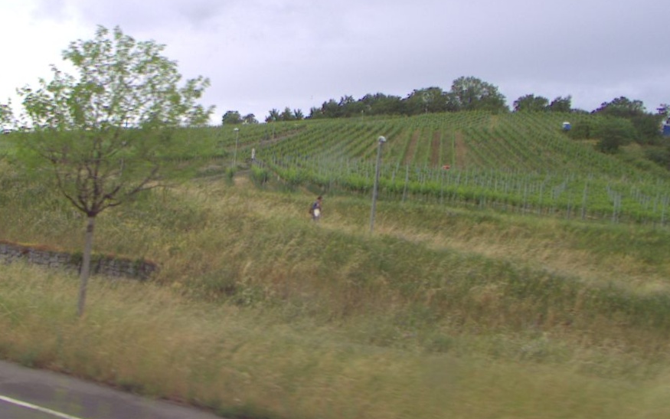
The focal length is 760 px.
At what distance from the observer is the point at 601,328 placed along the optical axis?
22.0 meters

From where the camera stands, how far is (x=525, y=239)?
3418 cm

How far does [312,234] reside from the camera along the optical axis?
2636 cm

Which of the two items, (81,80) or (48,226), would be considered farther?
(48,226)

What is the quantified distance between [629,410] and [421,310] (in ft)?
38.3

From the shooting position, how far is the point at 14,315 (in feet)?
37.3

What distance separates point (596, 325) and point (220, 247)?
11.3 meters

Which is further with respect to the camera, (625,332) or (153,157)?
(625,332)

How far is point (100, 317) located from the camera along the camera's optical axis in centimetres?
1309

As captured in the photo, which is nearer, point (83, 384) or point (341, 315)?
point (83, 384)

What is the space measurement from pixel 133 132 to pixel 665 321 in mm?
16450

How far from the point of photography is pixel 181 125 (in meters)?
13.0

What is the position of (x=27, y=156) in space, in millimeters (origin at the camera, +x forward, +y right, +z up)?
(11032, -4676, 805)

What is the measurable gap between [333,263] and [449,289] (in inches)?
146

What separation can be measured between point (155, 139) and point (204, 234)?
45.9ft

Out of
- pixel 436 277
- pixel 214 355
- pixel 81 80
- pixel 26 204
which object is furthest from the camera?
pixel 26 204

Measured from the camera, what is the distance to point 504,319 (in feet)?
72.0

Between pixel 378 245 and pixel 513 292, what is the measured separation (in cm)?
462

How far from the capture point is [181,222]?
27241 mm

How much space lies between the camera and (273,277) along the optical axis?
23.0 m

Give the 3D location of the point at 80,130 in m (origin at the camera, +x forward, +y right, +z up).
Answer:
(11.41, -3.95, 1.21)

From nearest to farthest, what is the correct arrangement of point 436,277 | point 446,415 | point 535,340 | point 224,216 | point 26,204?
point 446,415
point 535,340
point 436,277
point 224,216
point 26,204

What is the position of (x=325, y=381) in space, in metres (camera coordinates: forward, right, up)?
(10.53, -0.15, -2.31)
